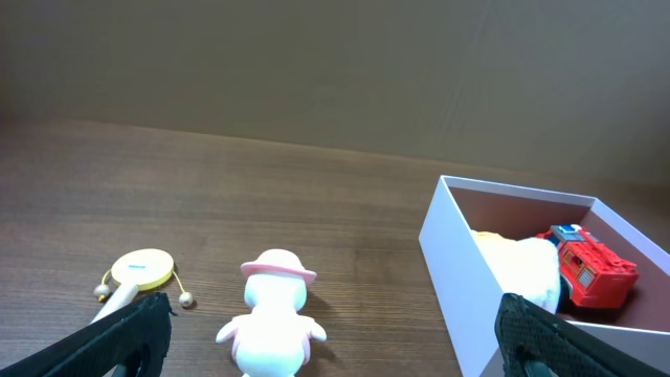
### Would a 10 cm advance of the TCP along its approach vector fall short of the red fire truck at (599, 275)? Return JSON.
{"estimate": true}

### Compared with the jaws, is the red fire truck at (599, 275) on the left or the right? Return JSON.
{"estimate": "right"}

